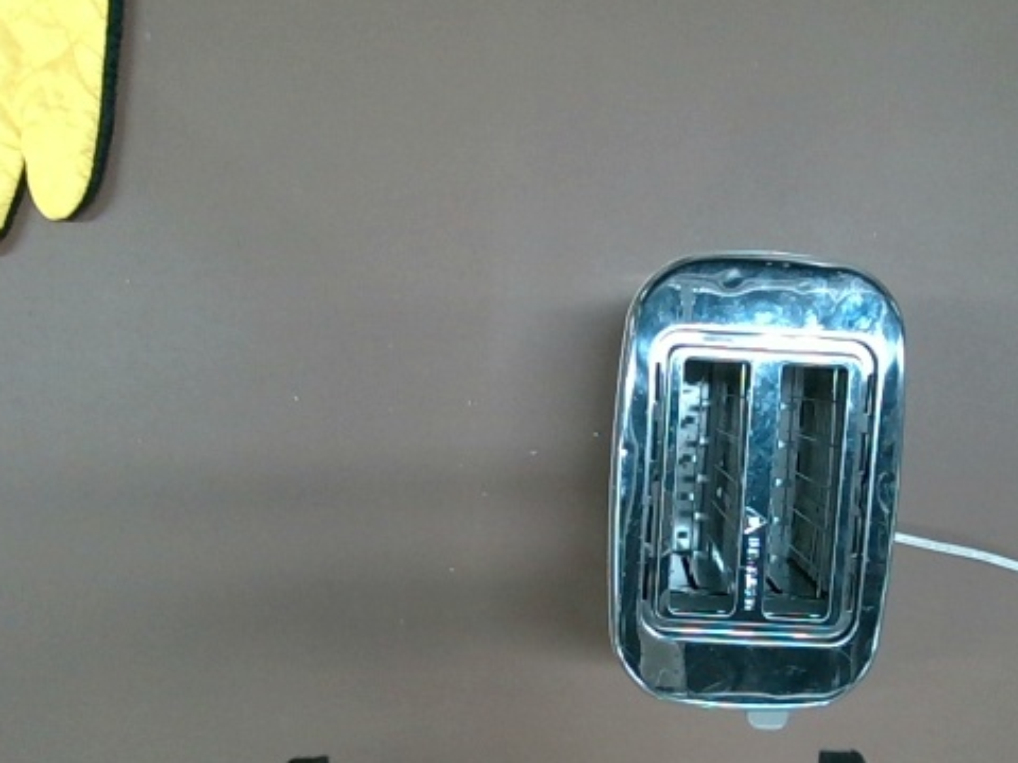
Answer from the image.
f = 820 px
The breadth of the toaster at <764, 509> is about 0.16 m.
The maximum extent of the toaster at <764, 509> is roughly 0.25 m.
